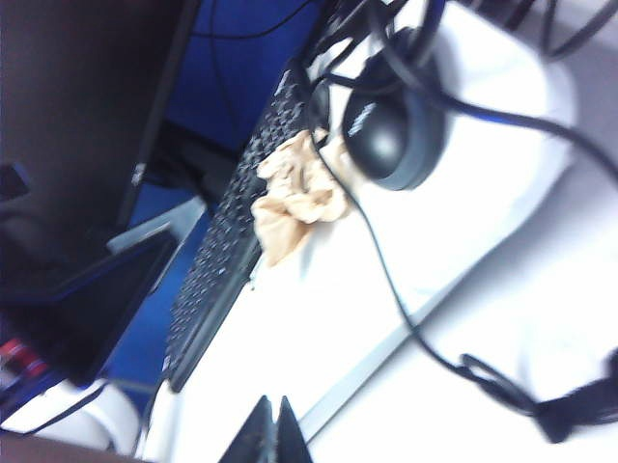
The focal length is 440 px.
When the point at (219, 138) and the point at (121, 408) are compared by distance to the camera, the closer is the point at (219, 138).
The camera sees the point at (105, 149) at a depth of 485 millimeters.
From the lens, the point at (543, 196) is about 163 millimeters away.
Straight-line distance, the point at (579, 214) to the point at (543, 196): 49 millimeters.
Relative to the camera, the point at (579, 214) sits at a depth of 197 millimeters.
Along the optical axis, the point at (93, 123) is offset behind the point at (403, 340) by 207 millimeters.
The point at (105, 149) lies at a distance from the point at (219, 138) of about 162 millimeters.
